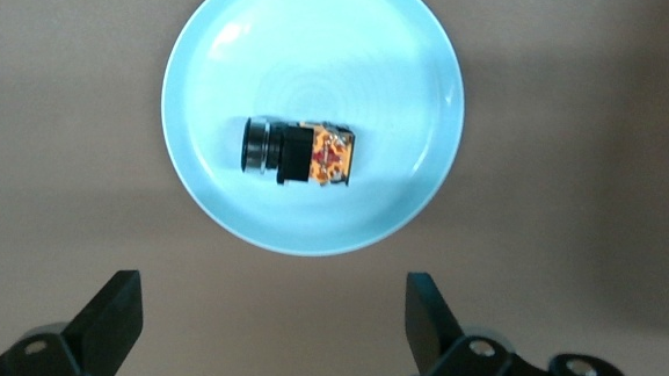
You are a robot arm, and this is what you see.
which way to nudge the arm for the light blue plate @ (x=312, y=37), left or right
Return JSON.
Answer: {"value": "right"}
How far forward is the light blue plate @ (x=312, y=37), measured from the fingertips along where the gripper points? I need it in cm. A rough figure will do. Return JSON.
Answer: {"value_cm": 13}
